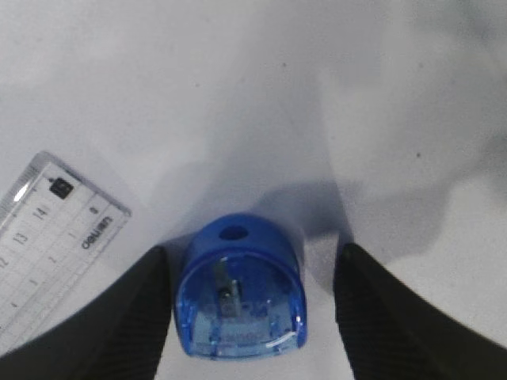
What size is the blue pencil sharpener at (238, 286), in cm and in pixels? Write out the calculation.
True span ≈ 4.2 cm
Edge pixels: (233, 214), (244, 358)
Apparent span = √((244 − 233)² + (358 − 214)²) = 144 px
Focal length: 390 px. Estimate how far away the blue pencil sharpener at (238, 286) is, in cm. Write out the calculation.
Distance from the camera = focal length × true span / apparent span = 390 × 4.2 / 144 = 11.4 cm
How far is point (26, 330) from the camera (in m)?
0.128
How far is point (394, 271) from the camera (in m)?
0.122
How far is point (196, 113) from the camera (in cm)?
10.3
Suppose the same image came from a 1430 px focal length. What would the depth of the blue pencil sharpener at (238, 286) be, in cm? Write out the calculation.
Distance from the camera = focal length × true span / apparent span = 1430 × 4.2 / 144 = 41.7 cm
